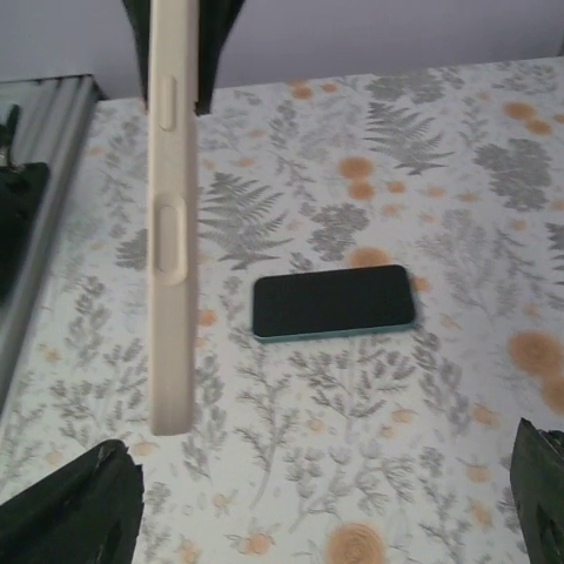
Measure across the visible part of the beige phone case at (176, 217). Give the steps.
Physical size ≈ 1.3 cm
Opposite edges: (147, 217), (196, 217)
Apparent size = 196 - 147 = 49 px
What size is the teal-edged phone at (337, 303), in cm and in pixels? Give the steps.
Physical size ≈ 14.6 cm
Opposite edges: (252, 311), (413, 296)
Apparent size = √((413 - 252)² + (311 - 296)²) = 162 px
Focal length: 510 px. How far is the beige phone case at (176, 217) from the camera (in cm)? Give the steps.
Distance from the camera = focal length × physical size / apparent size = 510 × 1.3 / 49 = 13.5 cm
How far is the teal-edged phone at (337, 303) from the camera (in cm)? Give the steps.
Distance from the camera = focal length × physical size / apparent size = 510 × 14.6 / 162 = 46.0 cm
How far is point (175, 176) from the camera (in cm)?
14.2
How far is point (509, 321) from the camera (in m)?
0.448
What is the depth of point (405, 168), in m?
0.583
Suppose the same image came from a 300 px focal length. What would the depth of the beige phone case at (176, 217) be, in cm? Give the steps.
Distance from the camera = focal length × physical size / apparent size = 300 × 1.3 / 49 = 8.0 cm
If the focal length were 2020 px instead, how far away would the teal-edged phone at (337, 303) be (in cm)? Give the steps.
Distance from the camera = focal length × physical size / apparent size = 2020 × 14.6 / 162 = 182.0 cm
